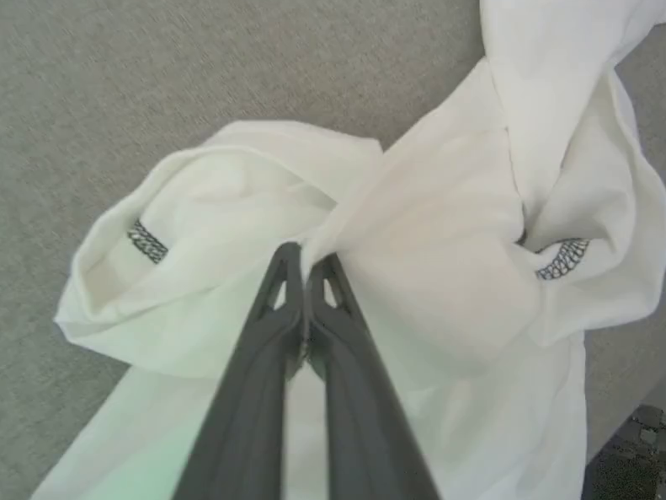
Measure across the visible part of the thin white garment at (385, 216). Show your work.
True size ≈ 18.4 cm
Opposite edges: (153, 171), (662, 271)
Apparent size = √((662 − 153)² + (271 − 171)²) = 519 px
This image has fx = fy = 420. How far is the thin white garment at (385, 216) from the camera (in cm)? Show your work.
Depth = focal length × true size ÷ apparent size = 420 × 18.4 ÷ 519 = 14.9 cm
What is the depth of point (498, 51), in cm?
17.9
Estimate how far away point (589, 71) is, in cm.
16.8
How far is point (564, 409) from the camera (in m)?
0.167
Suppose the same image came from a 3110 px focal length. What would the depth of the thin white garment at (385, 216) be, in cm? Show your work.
Depth = focal length × true size ÷ apparent size = 3110 × 18.4 ÷ 519 = 110.3 cm
